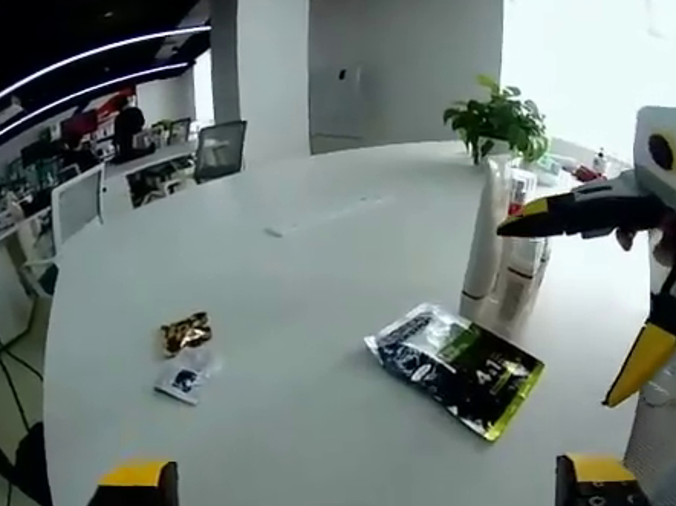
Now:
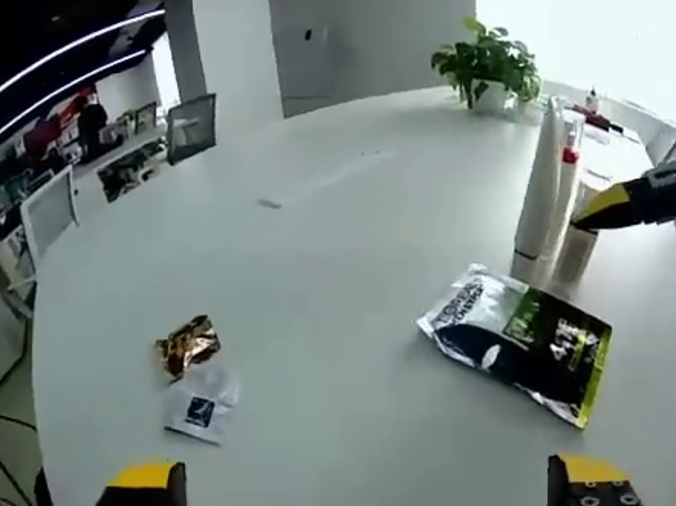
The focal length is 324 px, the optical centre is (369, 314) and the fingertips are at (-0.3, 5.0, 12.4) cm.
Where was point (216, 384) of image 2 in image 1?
[203, 362]
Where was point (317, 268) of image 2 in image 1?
[300, 289]
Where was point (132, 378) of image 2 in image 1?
[135, 350]
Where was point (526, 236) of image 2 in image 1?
[473, 278]
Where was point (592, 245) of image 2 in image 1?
[533, 289]
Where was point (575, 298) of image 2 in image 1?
[514, 337]
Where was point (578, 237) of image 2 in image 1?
[515, 280]
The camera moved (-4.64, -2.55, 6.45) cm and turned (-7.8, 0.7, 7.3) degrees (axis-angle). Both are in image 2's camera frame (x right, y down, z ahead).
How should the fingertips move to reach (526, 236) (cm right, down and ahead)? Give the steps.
Match in image 1: (473, 278)
Lens distortion: too large to triangulate
Depth ≈ 26.4 cm
Right of the camera ≈ 14.3 cm
Down from the camera ≈ -7.2 cm
From the fingertips = (right, down, depth) − fingertips = (14.3, -7.2, 26.4) − (-0.3, 5.0, 12.4) = (14.6, -12.2, 14.0) cm
Between the fingers? no
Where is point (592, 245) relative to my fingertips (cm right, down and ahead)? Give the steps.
Match in image 1: (533, 289)
Lens distortion: too large to triangulate
Depth ≈ 22.9 cm
Right of the camera ≈ 19.5 cm
Down from the camera ≈ -6.1 cm
From the fingertips = (right, down, depth) − fingertips = (19.5, -6.1, 22.9) − (-0.3, 5.0, 12.4) = (19.8, -11.1, 10.5) cm
Between the fingers? no
